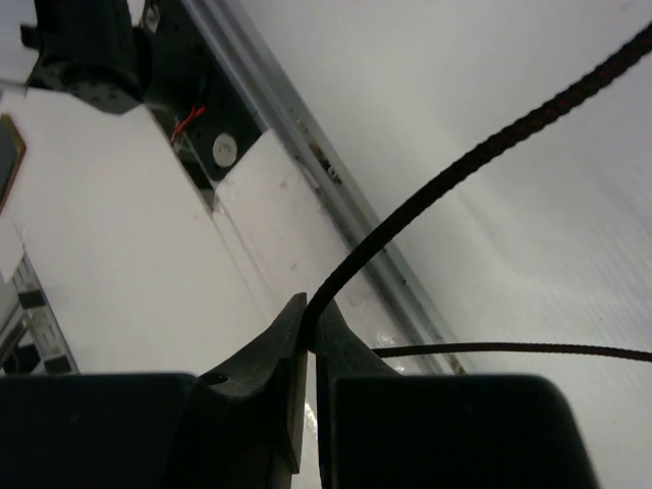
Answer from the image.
lens-to-spot at 212,84 distance: 37.5 cm.
lens-to-spot at 212,51 distance: 36.9 cm.
lens-to-spot at 150,184 distance: 45.6 cm.
lens-to-spot at 84,206 distance: 54.7 cm.
lens-to-spot at 536,72 distance: 23.4 cm.
